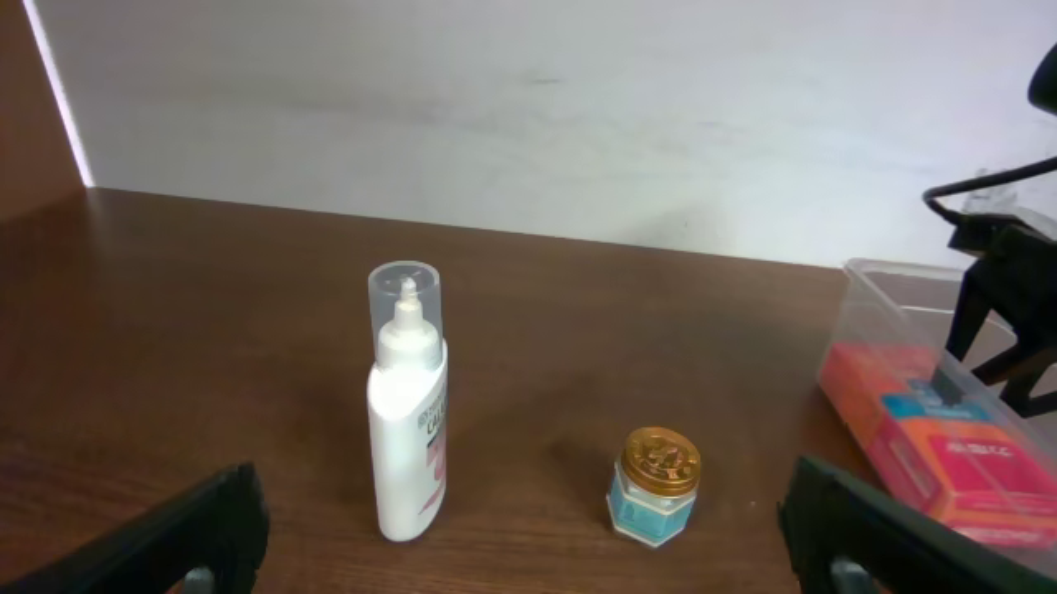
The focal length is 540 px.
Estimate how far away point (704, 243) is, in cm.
63.0
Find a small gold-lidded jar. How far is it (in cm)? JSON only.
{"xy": [651, 495], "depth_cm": 26.3}
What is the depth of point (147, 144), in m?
0.618
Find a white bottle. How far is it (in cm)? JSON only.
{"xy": [408, 372], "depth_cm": 22.6}
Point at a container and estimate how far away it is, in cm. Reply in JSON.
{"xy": [963, 459], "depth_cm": 29.4}
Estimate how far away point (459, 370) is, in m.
0.397
